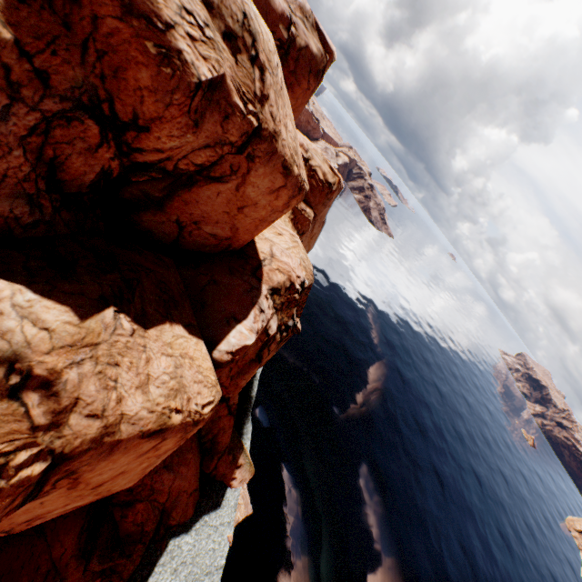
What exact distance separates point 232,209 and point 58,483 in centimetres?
1530

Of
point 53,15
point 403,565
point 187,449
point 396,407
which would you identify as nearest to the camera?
point 53,15

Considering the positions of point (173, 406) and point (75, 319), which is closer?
point (75, 319)

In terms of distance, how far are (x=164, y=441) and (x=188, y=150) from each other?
44.2 ft

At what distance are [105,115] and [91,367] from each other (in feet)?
29.2

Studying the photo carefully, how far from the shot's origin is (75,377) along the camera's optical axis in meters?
9.62

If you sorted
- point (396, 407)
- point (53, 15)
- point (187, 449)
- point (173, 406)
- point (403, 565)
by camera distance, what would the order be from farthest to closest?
point (396, 407) → point (403, 565) → point (187, 449) → point (173, 406) → point (53, 15)

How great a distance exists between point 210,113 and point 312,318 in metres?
44.1

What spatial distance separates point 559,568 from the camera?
70812 millimetres

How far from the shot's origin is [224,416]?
24828 millimetres

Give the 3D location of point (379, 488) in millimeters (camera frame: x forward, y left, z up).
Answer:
(41781, -12730, -28398)

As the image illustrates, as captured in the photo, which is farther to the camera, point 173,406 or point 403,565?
point 403,565

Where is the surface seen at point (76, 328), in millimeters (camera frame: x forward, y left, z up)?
(9898, 7285, -1284)

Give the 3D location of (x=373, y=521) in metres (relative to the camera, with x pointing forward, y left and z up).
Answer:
(37.59, -10.63, -29.78)

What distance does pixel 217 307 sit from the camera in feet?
65.8

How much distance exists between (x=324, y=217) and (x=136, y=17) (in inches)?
1551

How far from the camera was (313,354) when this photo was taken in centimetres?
4809

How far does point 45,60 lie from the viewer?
8.54 metres

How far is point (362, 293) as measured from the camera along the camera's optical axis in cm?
7856

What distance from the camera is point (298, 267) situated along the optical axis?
87.0 feet

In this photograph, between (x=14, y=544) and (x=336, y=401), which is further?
(x=336, y=401)

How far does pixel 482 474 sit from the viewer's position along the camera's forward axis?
6919 centimetres

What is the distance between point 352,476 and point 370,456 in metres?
6.21
